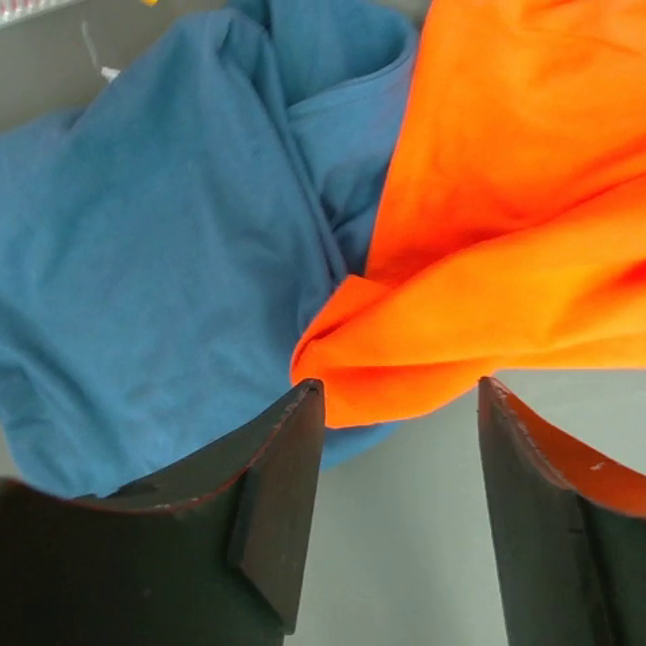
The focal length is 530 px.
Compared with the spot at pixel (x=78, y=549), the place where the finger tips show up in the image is higher.
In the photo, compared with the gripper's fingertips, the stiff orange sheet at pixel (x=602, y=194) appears higher.
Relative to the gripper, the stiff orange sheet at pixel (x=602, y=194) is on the right.
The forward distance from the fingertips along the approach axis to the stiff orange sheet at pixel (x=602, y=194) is 4.2 inches.
